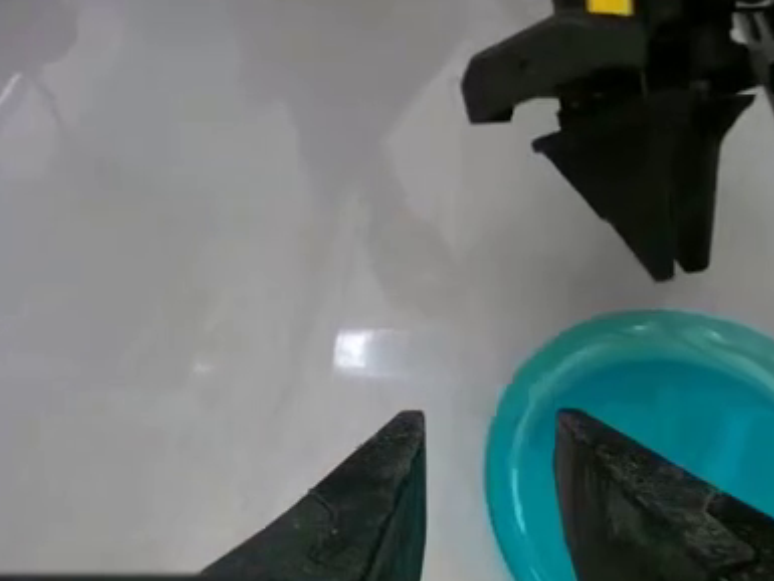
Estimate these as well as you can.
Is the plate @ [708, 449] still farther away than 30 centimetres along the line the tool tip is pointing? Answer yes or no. No.
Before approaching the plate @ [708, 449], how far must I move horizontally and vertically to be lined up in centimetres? 10.6 to the right, 8.3 down
